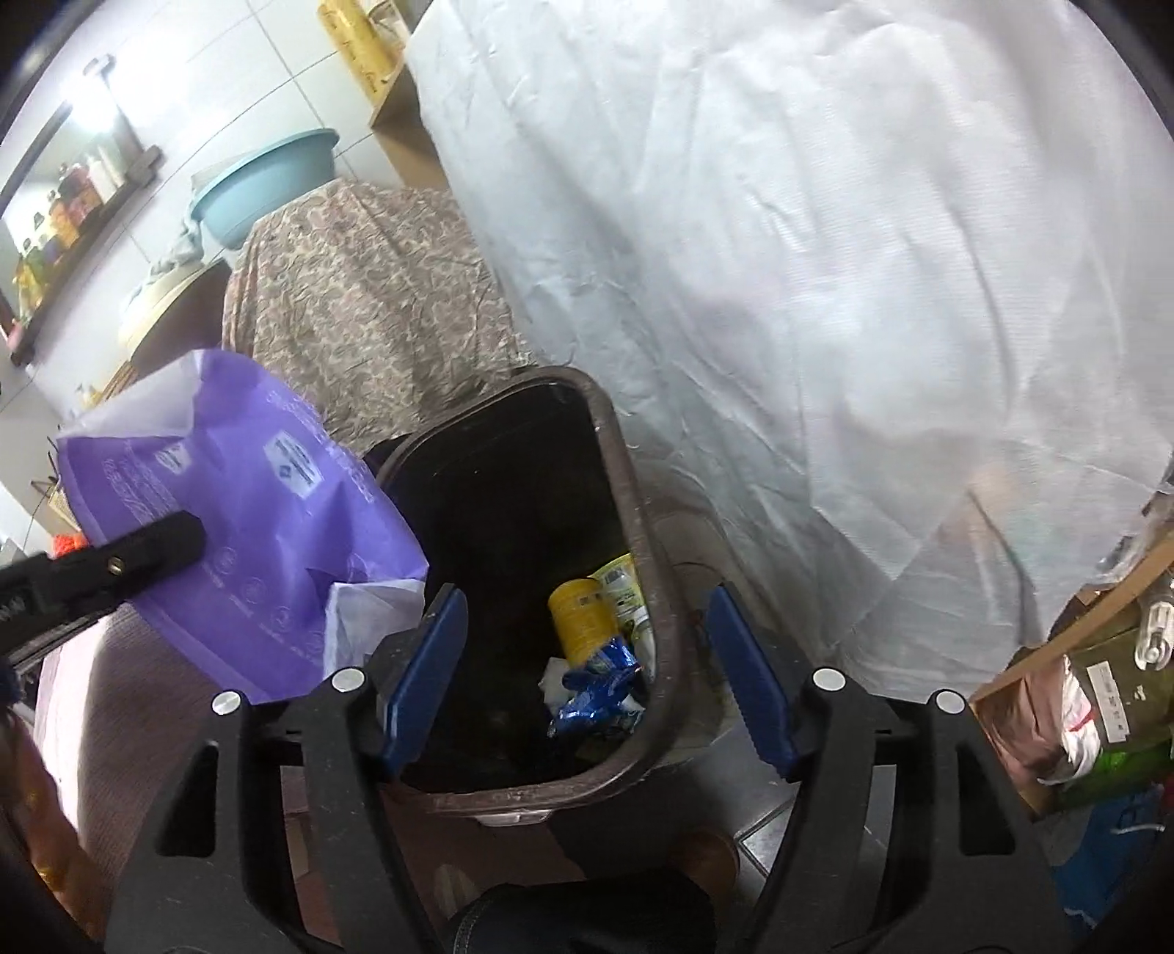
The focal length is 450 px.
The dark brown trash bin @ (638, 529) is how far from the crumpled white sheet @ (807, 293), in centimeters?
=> About 14.1 cm
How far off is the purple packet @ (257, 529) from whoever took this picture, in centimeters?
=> About 12.8 cm
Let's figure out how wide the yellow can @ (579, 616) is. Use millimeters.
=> About 71 mm
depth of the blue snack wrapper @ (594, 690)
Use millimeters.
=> About 442 mm
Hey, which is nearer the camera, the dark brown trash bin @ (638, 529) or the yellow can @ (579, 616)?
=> The dark brown trash bin
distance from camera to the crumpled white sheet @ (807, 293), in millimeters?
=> About 148 mm
